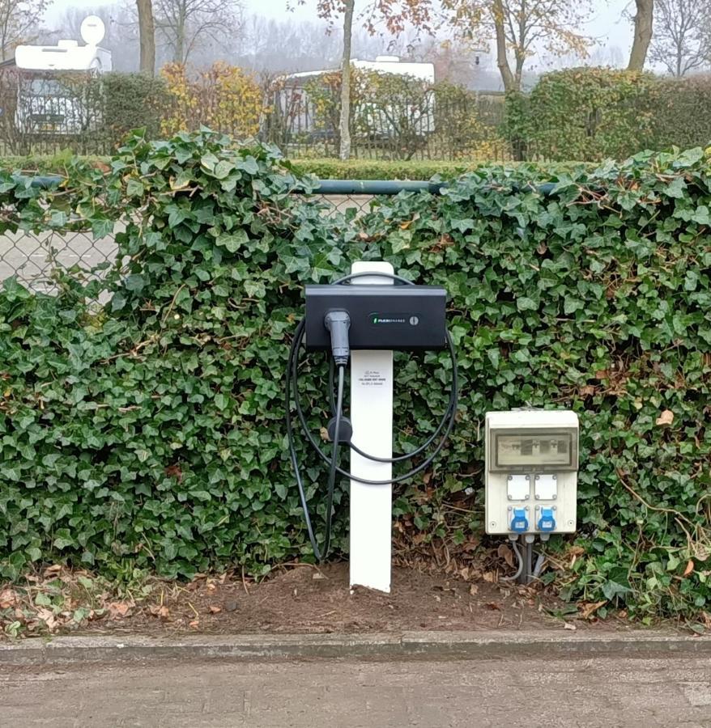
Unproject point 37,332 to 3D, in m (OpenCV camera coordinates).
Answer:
(-1.28, -0.13, 4.01)

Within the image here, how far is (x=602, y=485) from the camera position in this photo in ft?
13.6

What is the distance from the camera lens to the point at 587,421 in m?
4.11

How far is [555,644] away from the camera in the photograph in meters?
3.76

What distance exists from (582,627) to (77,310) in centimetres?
239

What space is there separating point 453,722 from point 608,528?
1229mm

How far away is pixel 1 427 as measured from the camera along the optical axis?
394cm

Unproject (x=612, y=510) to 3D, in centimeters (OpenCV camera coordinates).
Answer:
(108, 61, 416)

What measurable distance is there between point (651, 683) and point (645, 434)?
3.37 feet

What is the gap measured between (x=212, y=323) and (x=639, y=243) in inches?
69.0

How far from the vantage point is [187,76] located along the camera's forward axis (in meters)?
19.5

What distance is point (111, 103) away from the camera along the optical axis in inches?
653

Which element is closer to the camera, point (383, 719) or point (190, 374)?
point (383, 719)

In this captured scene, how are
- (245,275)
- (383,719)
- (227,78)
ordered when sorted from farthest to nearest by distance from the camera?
1. (227,78)
2. (245,275)
3. (383,719)

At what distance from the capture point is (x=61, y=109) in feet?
53.8

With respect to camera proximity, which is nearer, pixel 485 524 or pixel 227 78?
pixel 485 524

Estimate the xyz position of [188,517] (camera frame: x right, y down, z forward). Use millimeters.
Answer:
(-681, 625, 4055)

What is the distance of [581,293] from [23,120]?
47.0 feet

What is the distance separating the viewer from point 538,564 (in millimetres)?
4109

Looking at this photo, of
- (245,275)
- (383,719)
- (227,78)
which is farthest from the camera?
(227,78)

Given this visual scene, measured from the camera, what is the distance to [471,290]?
4.05 meters

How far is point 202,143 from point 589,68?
14.6 m
